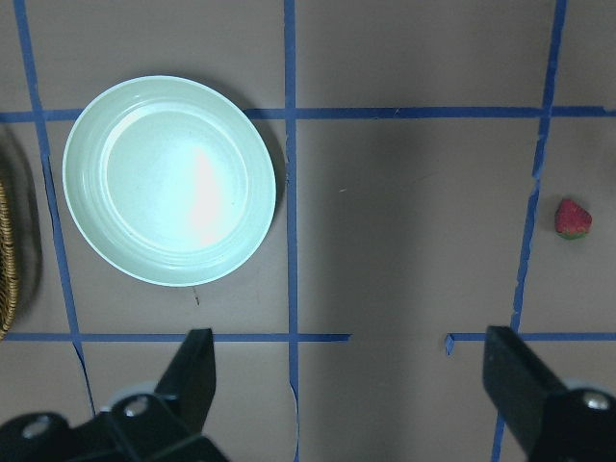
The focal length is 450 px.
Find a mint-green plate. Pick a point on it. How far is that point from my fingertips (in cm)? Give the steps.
Where the fingertips would meet: pixel (348, 338), depth ≈ 15.9 cm
Mint-green plate: pixel (167, 172), depth ≈ 43.2 cm
Ahead = object depth − fingertip depth = 43.2 − 15.9 = 27.3 cm
Right of the fingertips ≈ -15.3 cm
Down from the fingertips ≈ -9.3 cm
Distance = √(ahead² + right² + down²) = √(27.3² + (-15.3)² + (-9.3)²) = 32.6 cm
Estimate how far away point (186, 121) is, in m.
0.42
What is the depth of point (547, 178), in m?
0.44
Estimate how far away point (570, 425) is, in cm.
9.2
